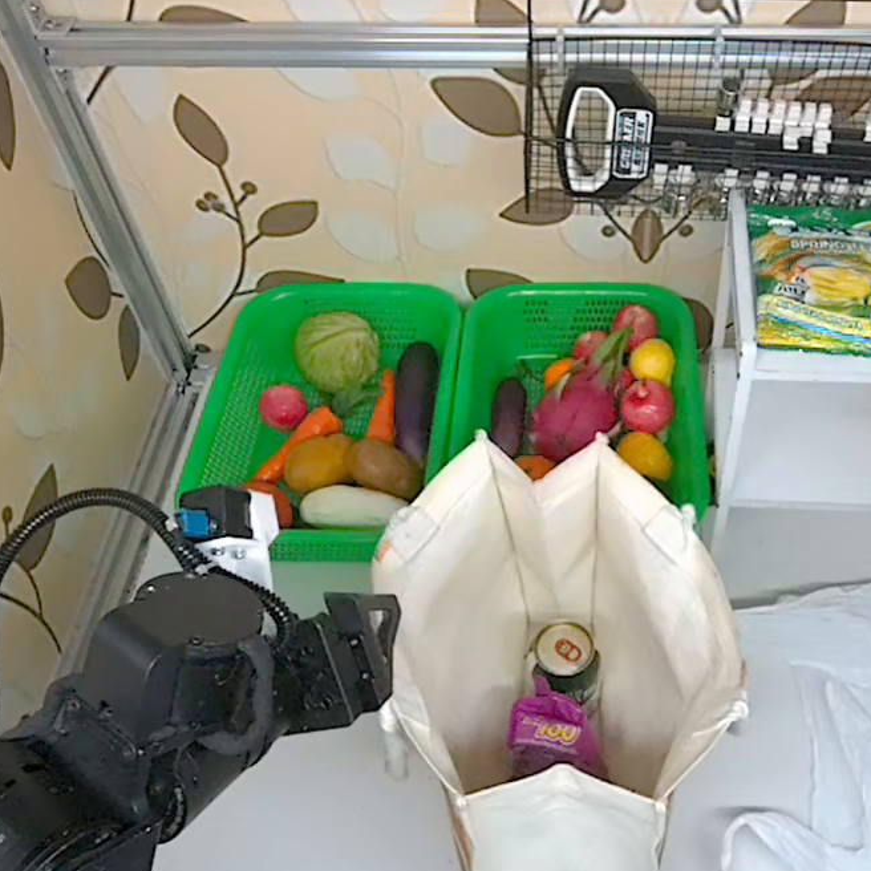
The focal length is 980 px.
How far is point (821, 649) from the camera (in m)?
0.931
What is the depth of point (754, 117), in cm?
83.1
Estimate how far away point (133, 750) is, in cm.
41.5
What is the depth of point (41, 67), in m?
0.937
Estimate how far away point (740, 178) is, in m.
0.870
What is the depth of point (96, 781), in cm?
43.0
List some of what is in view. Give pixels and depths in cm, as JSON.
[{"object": "red apple", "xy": [647, 405], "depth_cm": 108.2}, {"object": "yellow lemon", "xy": [651, 360], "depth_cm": 112.3}, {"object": "pink dragon fruit", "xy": [586, 408], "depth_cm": 107.0}, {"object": "brown potato", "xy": [379, 468], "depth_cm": 103.5}, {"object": "yellow green snack bag", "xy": [830, 279], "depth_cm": 77.7}, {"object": "green cabbage", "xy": [339, 351], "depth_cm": 113.0}]
